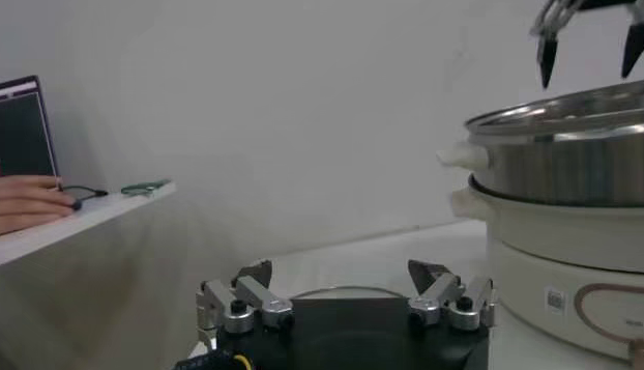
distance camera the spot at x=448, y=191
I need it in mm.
Depth: 689 mm.
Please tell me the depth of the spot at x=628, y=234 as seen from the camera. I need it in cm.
I'd say 25.9 cm.
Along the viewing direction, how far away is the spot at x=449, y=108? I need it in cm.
I'd estimate 65.5 cm.
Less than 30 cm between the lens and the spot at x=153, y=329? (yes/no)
no
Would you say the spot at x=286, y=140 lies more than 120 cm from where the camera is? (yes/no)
no
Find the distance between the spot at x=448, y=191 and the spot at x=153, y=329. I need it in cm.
Just about 75.0 cm.
